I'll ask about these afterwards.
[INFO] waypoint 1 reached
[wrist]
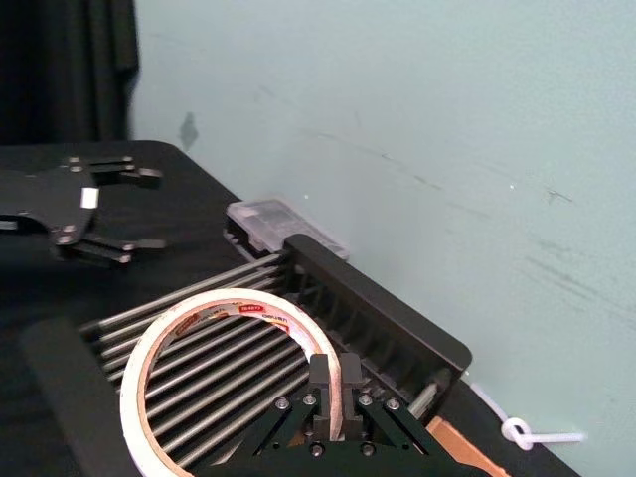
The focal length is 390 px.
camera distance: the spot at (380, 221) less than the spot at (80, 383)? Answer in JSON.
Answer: {"estimate": false}
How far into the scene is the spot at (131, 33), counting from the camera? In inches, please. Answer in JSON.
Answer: {"estimate_in": 33.6}
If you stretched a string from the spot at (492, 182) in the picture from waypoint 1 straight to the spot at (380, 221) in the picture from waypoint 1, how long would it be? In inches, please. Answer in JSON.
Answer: {"estimate_in": 5.5}
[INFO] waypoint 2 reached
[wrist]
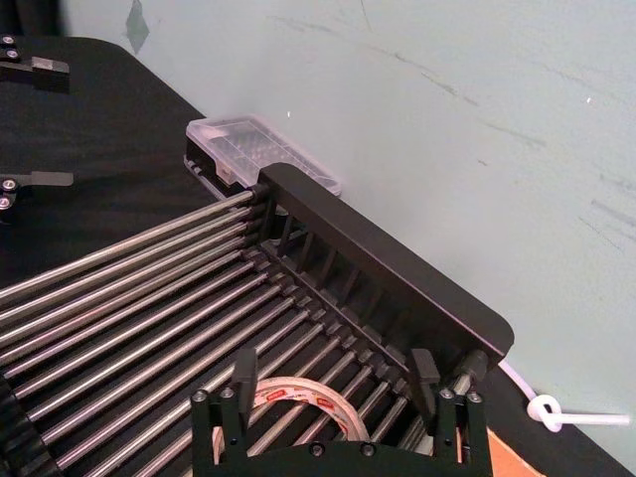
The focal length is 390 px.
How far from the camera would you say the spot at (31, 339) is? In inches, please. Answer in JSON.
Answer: {"estimate_in": 8.7}
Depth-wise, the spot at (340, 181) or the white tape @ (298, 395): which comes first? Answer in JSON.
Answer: {"estimate": "white tape @ (298, 395)"}
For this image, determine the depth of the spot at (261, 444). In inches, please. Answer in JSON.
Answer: {"estimate_in": 9.1}
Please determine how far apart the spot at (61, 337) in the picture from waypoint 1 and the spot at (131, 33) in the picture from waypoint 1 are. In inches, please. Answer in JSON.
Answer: {"estimate_in": 32.8}
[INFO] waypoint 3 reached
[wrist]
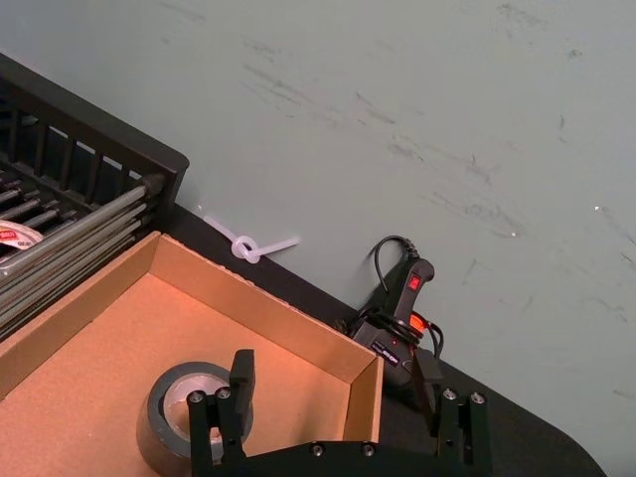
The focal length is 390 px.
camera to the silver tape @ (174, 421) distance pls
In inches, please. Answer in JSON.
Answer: {"estimate_in": 8.8}
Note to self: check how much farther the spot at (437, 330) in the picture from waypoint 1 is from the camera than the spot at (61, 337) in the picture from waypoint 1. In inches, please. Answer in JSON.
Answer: {"estimate_in": 3.5}
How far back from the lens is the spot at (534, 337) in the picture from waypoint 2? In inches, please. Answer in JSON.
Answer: {"estimate_in": 12.4}
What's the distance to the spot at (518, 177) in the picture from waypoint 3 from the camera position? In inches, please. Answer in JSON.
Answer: {"estimate_in": 12.3}
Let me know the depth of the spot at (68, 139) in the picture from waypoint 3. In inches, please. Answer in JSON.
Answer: {"estimate_in": 11.4}
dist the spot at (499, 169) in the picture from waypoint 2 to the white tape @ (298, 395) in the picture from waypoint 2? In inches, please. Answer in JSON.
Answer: {"estimate_in": 8.4}
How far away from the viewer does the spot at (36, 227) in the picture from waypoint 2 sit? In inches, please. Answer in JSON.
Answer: {"estimate_in": 12.6}
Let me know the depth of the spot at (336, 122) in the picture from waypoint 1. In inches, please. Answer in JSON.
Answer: {"estimate_in": 18.8}
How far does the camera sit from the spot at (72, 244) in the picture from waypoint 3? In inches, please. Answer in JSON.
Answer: {"estimate_in": 8.5}
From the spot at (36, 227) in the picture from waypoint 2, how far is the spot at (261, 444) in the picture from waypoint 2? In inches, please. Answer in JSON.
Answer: {"estimate_in": 10.1}
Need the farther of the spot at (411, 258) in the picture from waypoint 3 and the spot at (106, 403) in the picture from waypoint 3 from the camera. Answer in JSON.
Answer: {"estimate": "spot at (411, 258) in the picture from waypoint 3"}
